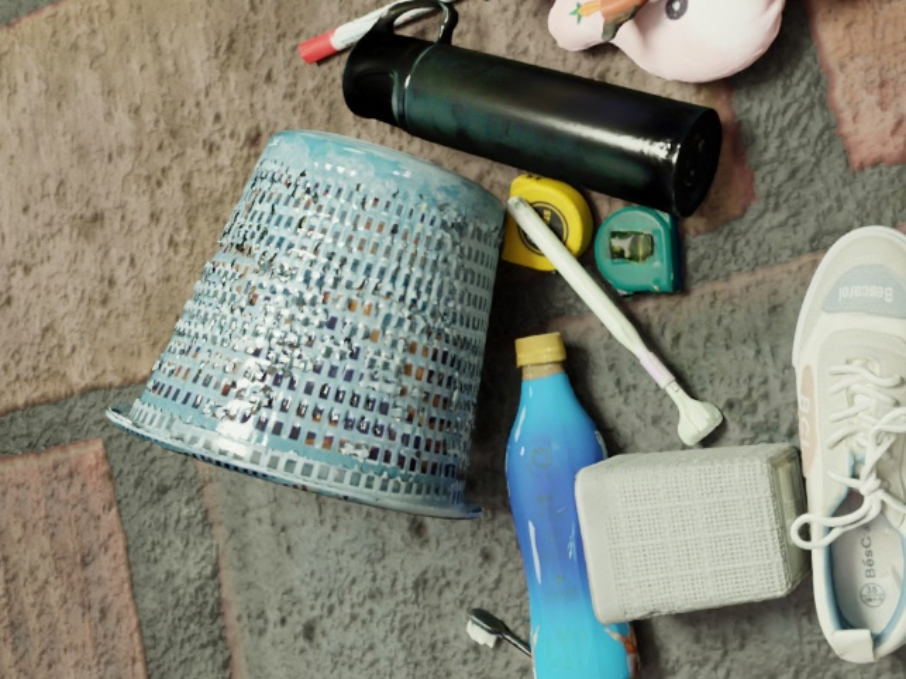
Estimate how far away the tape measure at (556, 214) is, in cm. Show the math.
Edge pixels: (545, 177), (545, 272)
Real span parallel to the image plane ≈ 6.0 cm
Span in pixels = 272 − 177 = 95 px
Focal length ≈ 1290 px
Depth = focal length × real span ÷ span in pixels = 1290 × 6.0 ÷ 95 = 81.5 cm
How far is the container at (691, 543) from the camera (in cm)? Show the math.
Edge pixels: (576, 508), (803, 508)
Real span parallel to the image plane ≈ 13.3 cm
Span in pixels = 803 − 576 = 227 px
Depth = focal length × real span ÷ span in pixels = 1290 × 13.3 ÷ 227 = 75.6 cm
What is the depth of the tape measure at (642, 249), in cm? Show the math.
Edge pixels: (635, 204), (635, 294)
Real span parallel to the image plane ≈ 5.5 cm
Span in pixels = 294 − 204 = 90 px
Depth = focal length × real span ÷ span in pixels = 1290 × 5.5 ÷ 90 = 78.8 cm
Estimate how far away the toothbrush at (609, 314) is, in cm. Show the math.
Edge pixels: (507, 211), (712, 433)
Real span parallel to the image plane ≈ 18.6 cm
Span in pixels = √((712 − 507)² + (433 − 211)²) = 302 px
Depth = focal length × real span ÷ span in pixels = 1290 × 18.6 ÷ 302 = 79.5 cm
